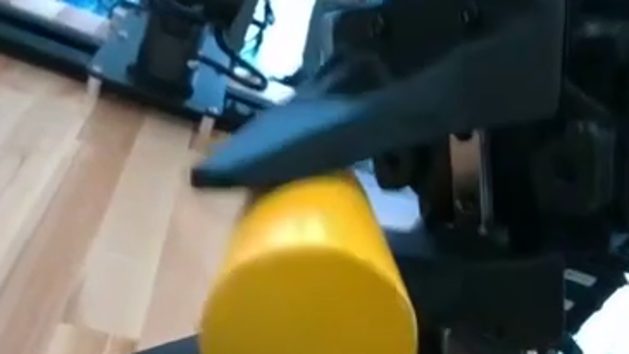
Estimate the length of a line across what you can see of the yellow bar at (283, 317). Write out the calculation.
True span ≈ 2.8 cm
Opposite edges: (202, 351), (397, 272)
Span in the image = sqrt((397 - 202)^2 + (351 - 272)^2) = 210 px
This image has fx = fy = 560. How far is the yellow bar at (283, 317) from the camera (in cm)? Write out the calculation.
Distance = focal length * true span / span in the image = 560 * 2.8 / 210 = 7.5 cm
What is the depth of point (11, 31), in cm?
50.5
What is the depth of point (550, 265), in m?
0.13
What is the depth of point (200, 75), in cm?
56.8
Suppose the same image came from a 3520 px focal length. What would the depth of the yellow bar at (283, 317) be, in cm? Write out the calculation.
Distance = focal length * true span / span in the image = 3520 * 2.8 / 210 = 46.9 cm
